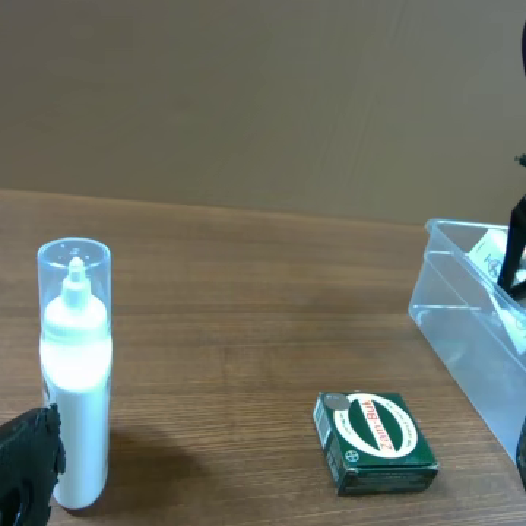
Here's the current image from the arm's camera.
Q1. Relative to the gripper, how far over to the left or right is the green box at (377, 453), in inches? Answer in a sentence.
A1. To line the gripper up with the green box at (377, 453), it needs to move 2.0 inches to the right.

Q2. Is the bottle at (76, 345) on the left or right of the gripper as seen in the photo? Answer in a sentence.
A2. To line up with the bottle at (76, 345), the gripper must shift left.

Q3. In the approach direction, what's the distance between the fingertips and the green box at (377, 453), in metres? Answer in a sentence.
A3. The forward distance from the fingertips along the gripper's axis to the green box at (377, 453) is 0.136 metres.

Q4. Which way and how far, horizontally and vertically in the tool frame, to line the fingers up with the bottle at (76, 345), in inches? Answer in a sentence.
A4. The in-plane displacement from the gripper axis to the bottle at (76, 345) amounts to 3.6 inches to the left and 1.8 inches down.

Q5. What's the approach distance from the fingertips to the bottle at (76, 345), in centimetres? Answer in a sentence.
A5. The along-axis distance from the fingertips to the bottle at (76, 345) works out to 9.3 centimetres.

